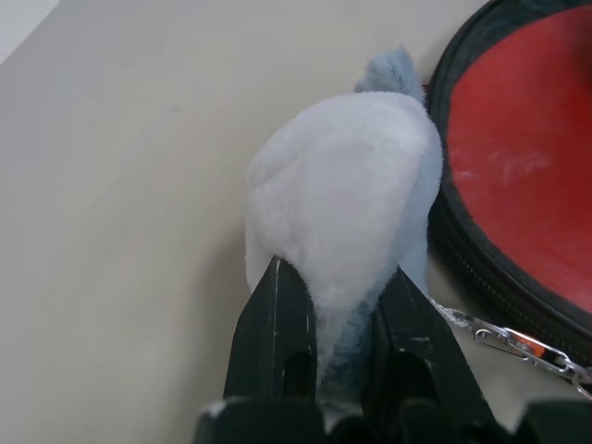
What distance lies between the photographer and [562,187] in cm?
12.2

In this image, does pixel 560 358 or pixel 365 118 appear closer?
pixel 365 118

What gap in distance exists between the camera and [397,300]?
6.6cm

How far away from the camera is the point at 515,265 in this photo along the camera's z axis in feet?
0.361

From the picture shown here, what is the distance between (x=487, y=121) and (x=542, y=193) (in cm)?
3.5

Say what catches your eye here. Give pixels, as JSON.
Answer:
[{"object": "small metal chain", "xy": [505, 338]}]

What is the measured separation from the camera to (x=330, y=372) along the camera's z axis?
70 millimetres

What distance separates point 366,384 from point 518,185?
3.81 inches

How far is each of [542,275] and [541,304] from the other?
1.2 cm

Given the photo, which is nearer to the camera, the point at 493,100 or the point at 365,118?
the point at 365,118

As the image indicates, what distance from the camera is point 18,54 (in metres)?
0.290

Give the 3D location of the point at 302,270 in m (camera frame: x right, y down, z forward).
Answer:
(0.001, 0.009, 0.072)

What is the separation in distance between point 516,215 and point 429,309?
77mm

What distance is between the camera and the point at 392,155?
0.071 meters

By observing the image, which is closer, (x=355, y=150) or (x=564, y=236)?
(x=355, y=150)

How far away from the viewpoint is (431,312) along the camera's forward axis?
6.6cm

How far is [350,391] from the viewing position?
0.071 m

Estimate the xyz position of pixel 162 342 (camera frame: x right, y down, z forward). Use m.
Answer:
(-0.053, 0.046, 0.142)
